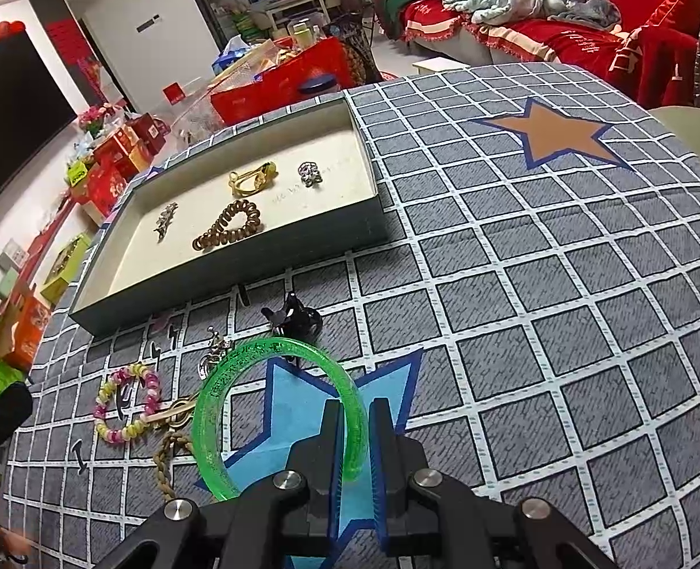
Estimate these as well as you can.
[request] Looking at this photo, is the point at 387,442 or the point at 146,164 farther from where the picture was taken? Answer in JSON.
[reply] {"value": "point at 146,164"}
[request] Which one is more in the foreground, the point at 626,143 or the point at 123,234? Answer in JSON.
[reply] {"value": "point at 626,143"}
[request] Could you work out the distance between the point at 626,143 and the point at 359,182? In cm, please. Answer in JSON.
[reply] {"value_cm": 27.0}
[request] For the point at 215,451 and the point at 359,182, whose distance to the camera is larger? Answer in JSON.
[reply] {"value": "point at 359,182"}
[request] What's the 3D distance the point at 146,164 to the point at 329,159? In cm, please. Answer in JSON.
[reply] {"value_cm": 268.9}
